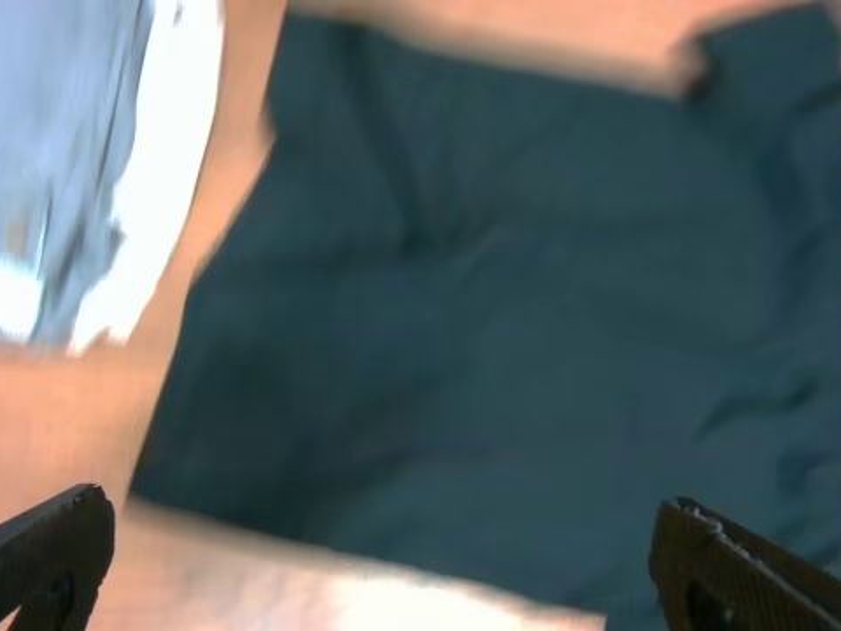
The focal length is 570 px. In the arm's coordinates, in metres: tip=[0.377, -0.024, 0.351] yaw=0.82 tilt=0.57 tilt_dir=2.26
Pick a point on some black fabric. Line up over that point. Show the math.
Black fabric: at (561, 309)
Spot straight below the gripper: (346, 407)
Gap right in the picture ≈ 0.174 m
Gap up in the picture ≈ 0.080 m
Picture right, in the arm's axes = (cos(yaw), sin(yaw)) = (cos(0.82), sin(0.82)) = (0.682, 0.731)
Picture up, in the arm's axes = (-sin(yaw), cos(yaw)) = (-0.731, 0.682)
Move = gap right × picture right + gap up × picture up = 0.174 × (0.682, 0.731) + 0.080 × (-0.731, 0.682) = (0.060, 0.182) m
New position = tip + move = (0.377, -0.024) + (0.060, 0.182) = (0.437, 0.158) m
Distance to move = √(0.060² + 0.182²) = 0.192 m
Lined up before moving (within 0.02 m)? 0.192 ≥ 0.02, so no
